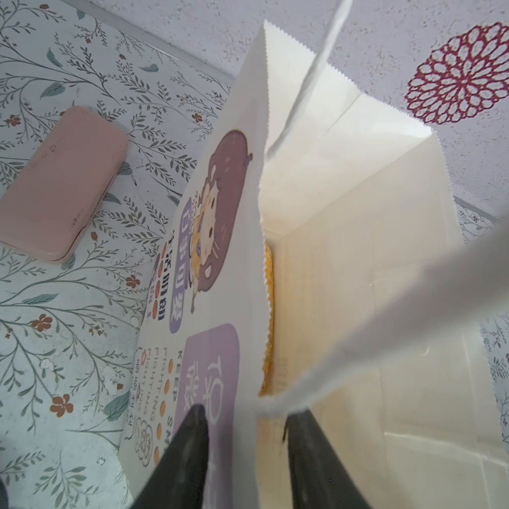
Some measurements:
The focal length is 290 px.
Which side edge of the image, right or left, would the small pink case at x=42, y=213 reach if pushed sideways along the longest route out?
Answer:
right
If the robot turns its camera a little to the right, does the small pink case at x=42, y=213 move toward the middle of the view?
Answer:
no
